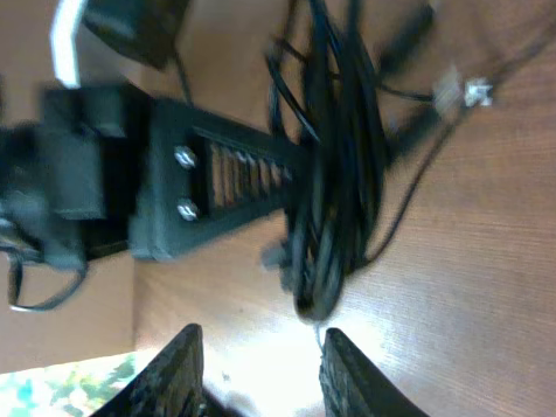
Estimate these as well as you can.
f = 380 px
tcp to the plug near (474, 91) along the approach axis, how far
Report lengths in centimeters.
17 cm.
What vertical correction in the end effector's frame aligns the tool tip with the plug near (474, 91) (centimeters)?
Up by 4 cm.
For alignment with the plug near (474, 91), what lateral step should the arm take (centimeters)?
Right by 13 cm.
